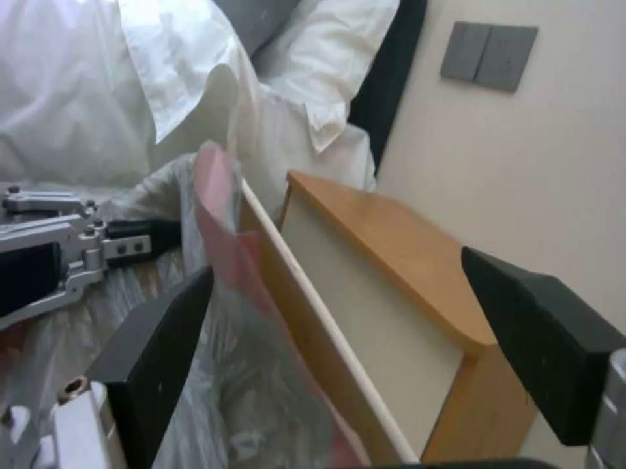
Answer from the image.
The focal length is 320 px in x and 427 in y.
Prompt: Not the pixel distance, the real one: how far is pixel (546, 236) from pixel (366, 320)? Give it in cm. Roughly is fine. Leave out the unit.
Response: 36

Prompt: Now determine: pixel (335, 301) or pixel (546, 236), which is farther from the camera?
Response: pixel (546, 236)

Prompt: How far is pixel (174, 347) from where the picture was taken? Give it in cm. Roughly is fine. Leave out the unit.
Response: 10

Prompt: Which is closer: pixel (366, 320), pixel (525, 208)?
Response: pixel (366, 320)

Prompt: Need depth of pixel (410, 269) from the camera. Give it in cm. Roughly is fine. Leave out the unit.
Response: 39

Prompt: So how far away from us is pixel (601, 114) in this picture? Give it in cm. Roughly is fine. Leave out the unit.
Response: 49

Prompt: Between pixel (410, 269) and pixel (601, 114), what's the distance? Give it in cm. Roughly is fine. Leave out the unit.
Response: 38

